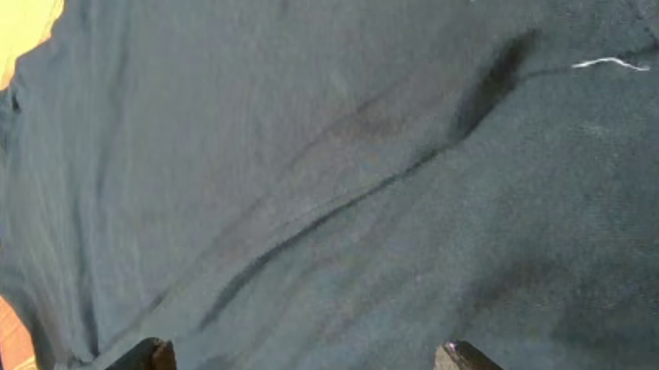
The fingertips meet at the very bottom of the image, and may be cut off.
[INFO] gap fingertips the cloth seen at column 324, row 180: 110 millimeters
